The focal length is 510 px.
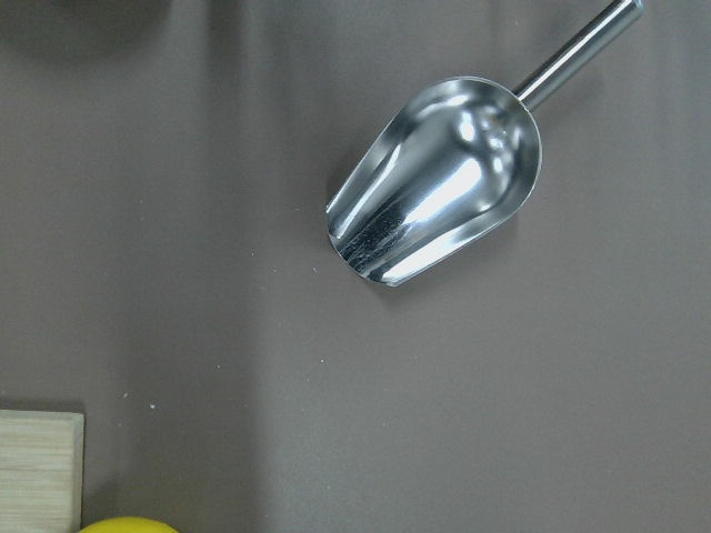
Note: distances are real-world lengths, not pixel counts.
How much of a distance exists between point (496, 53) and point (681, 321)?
23.3 centimetres

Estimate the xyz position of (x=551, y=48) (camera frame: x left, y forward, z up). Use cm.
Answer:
(-13.9, 36.6, 15.4)

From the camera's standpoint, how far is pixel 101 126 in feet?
1.144

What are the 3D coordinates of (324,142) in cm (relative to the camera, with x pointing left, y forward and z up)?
(2.2, 35.7, 8.5)

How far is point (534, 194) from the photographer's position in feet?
1.193

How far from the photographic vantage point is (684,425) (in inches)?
14.50

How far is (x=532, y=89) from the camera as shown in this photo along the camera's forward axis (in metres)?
0.324

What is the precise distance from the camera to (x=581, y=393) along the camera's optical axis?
0.364m

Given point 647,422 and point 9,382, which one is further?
point 647,422

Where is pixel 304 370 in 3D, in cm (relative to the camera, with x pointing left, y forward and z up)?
(3.6, 35.4, -7.3)

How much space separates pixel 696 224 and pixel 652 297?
6.1 centimetres

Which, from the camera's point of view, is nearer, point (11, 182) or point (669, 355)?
point (11, 182)

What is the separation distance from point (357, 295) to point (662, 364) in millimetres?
225

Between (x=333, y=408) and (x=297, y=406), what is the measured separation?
0.025 metres

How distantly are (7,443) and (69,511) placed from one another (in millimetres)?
59

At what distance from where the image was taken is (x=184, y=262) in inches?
13.79

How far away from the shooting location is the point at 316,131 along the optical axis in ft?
1.169

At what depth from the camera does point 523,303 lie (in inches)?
14.27

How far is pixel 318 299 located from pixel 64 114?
21.2 centimetres

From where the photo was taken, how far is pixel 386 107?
359 mm
